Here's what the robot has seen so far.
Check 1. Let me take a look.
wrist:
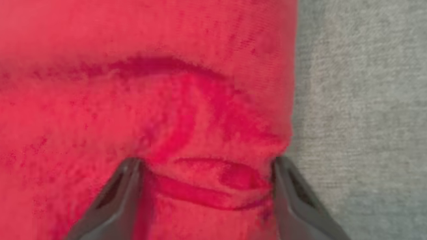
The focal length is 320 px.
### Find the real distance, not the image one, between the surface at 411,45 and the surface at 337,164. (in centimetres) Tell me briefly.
Looks like 4.2 cm.

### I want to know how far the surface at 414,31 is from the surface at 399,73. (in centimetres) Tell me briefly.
approx 1.4 cm

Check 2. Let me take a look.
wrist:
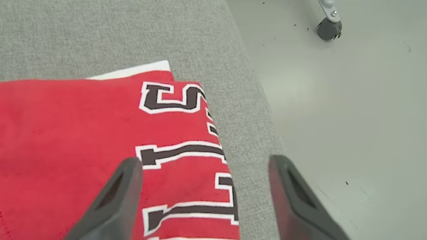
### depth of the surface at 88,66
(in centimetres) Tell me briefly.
It's roughly 22.3 cm from the lens.

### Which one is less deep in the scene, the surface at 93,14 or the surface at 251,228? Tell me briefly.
Pretty sure it's the surface at 251,228.

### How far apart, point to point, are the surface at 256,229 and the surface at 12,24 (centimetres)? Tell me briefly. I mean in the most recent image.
About 22.2 cm apart.

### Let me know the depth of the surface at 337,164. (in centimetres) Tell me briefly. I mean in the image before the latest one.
I'd say 10.0 cm.

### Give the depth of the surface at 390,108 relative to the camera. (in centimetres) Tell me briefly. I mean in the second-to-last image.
9.8 cm.

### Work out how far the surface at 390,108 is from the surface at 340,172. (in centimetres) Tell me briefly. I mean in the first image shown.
That's roughly 2.4 cm.

